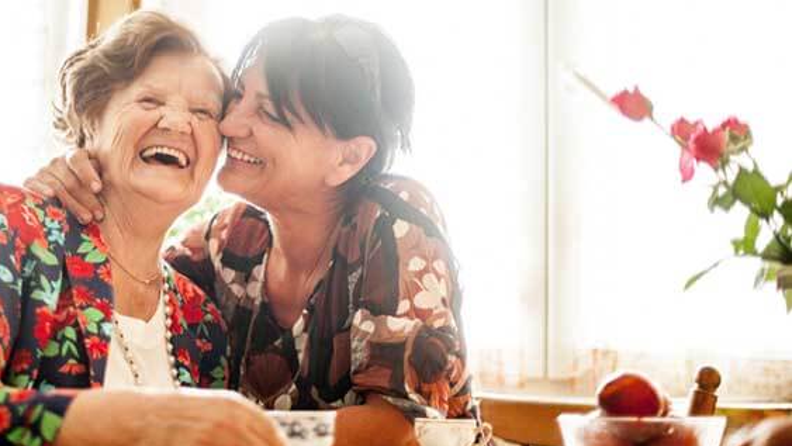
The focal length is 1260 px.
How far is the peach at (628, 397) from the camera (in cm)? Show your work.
Edges: (596, 399), (668, 399)
Physical size ≈ 7.0 cm
Size in the image = 668 - 596 = 72 px
Depth = focal length · physical size / size in the image = 1260 · 7.0 / 72 = 122.5 cm
